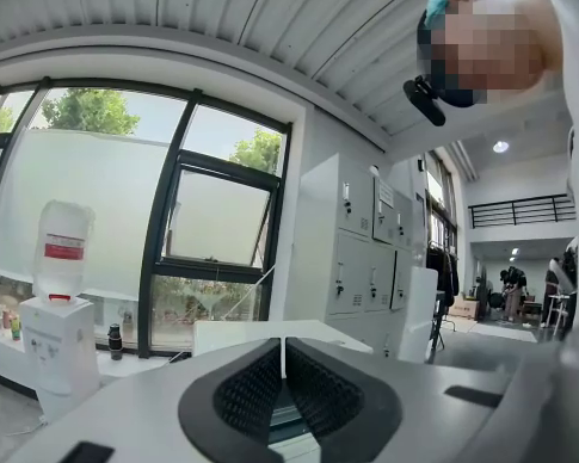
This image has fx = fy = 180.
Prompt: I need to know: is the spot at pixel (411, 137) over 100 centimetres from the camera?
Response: yep

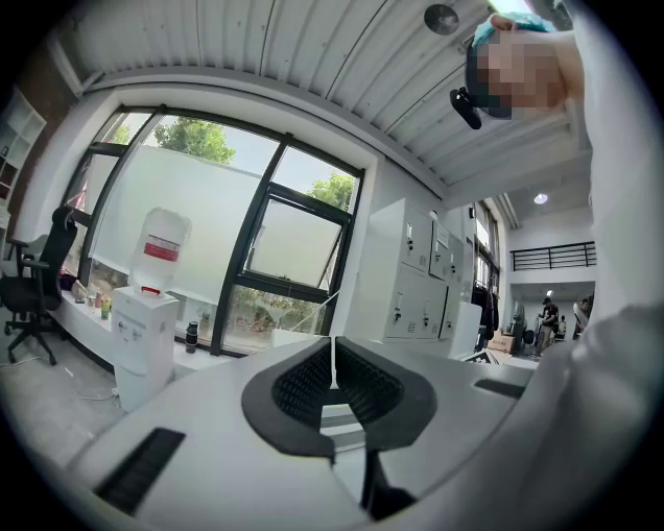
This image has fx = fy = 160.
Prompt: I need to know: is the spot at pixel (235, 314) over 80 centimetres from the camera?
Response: yep

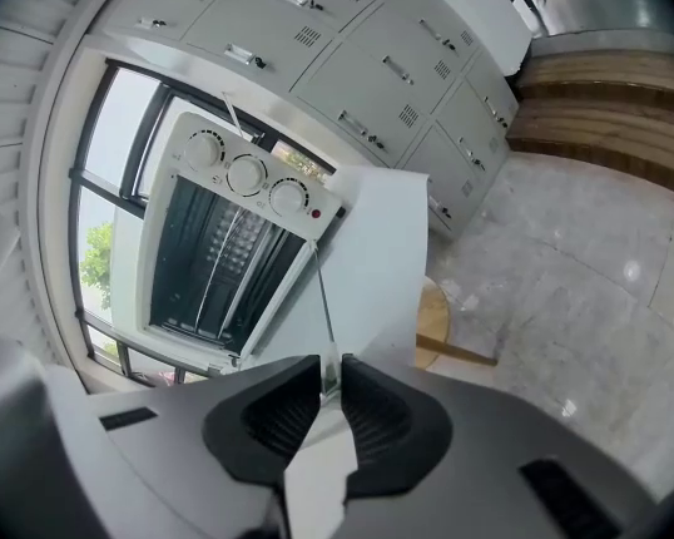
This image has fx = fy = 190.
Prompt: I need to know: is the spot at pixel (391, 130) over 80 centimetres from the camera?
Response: nope

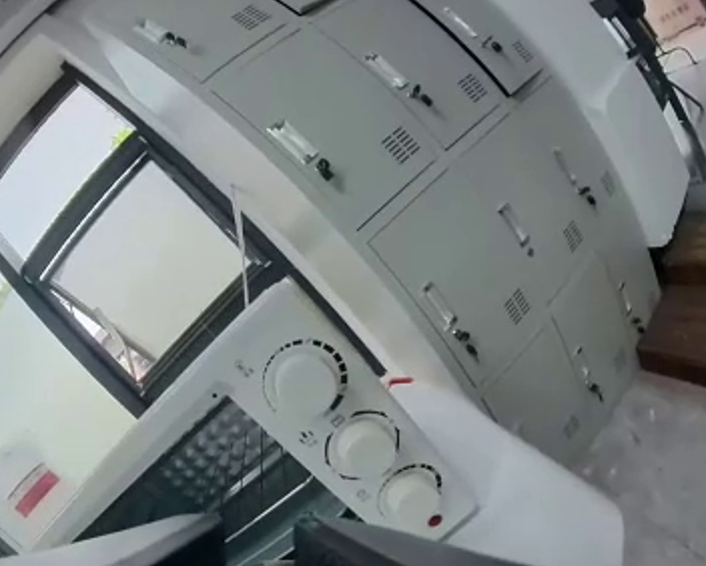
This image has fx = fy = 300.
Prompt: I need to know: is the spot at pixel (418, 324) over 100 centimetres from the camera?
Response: nope

